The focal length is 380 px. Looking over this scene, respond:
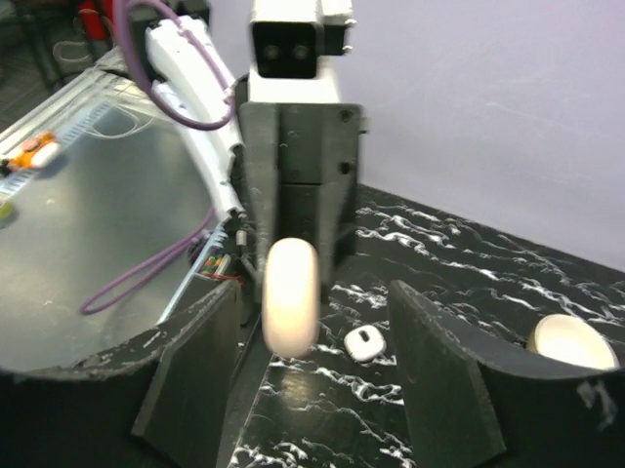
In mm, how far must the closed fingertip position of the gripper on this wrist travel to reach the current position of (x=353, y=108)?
128

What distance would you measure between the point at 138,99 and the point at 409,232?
637 millimetres

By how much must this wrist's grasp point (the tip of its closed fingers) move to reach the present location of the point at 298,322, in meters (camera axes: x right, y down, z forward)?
(-0.006, 0.016, 0.012)

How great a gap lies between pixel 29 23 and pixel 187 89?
5.636 ft

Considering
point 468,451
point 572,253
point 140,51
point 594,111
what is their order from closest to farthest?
point 468,451 → point 140,51 → point 594,111 → point 572,253

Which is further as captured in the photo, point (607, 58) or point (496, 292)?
point (496, 292)

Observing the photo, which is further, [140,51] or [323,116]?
[140,51]

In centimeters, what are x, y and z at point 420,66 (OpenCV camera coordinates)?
(16.5, -27.2, 60.3)

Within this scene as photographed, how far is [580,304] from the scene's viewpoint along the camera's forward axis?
0.665 meters

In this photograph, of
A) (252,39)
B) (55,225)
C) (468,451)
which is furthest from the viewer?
(55,225)

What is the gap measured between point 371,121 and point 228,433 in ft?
1.833

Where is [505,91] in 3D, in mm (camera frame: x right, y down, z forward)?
(292, -228, 587)

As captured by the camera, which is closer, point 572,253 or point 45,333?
point 45,333

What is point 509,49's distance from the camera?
542 millimetres

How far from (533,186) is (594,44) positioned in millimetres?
253

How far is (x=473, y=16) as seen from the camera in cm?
52.8

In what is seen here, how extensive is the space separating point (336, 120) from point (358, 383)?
0.415 metres

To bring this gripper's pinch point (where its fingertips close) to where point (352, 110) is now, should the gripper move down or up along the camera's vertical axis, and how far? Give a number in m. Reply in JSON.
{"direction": "up", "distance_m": 0.096}

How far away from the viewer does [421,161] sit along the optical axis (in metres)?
0.734

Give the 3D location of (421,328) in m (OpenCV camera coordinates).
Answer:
(0.027, 0.023, 0.099)

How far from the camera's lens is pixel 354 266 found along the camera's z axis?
648 mm

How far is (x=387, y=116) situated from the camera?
2.259ft

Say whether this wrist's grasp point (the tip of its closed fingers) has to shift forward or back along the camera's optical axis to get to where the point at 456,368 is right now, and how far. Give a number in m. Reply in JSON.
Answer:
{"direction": "back", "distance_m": 0.075}

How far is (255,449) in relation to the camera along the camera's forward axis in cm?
47.2

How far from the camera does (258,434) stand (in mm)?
482

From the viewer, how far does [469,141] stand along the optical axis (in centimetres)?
67.1

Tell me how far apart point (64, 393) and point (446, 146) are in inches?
28.47
